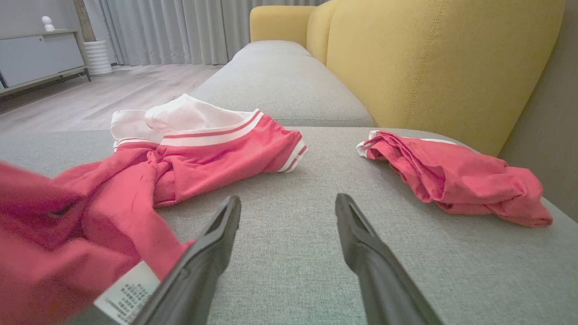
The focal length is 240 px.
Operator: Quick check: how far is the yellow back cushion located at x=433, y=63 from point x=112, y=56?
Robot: 416.1cm
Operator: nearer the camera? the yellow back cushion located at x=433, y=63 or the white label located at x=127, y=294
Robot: the white label
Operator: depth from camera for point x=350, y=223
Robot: 8.4cm
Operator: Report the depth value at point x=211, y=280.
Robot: 7.1cm
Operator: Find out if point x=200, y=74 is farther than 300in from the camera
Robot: no
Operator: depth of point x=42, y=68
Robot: 195.0cm
